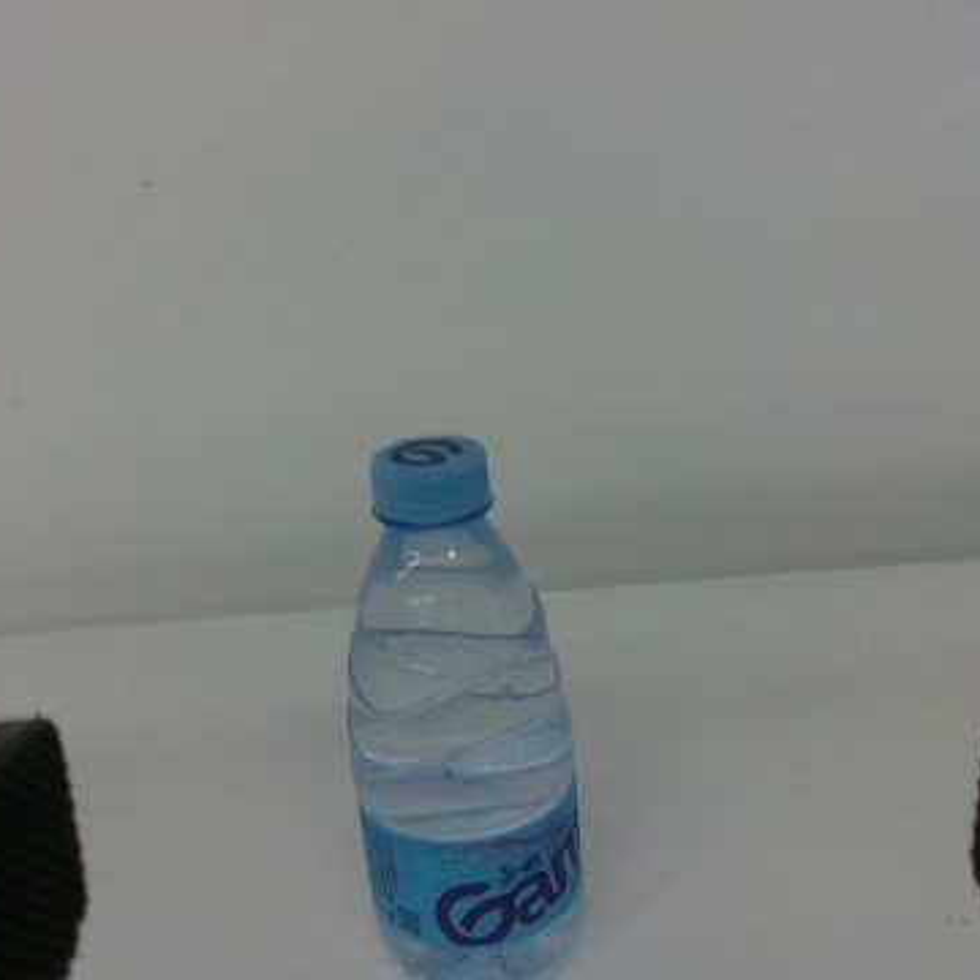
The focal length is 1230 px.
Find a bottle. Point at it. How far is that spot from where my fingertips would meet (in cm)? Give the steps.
Where the fingertips would meet: pixel (540, 828), depth ≈ 11.9 cm
Bottle: pixel (464, 760), depth ≈ 32.3 cm
Forward = object depth - fingertip depth = 32.3 - 11.9 = 20.4 cm
Right of the fingertips ≈ -0.7 cm
Down from the fingertips ≈ 3.8 cm
Distance = √(forward² + right² + down²) = √(20.4² + (-0.7)² + 3.8²) = 20.8 cm
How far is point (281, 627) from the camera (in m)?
0.59
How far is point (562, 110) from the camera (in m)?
0.56
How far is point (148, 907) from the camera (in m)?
0.41
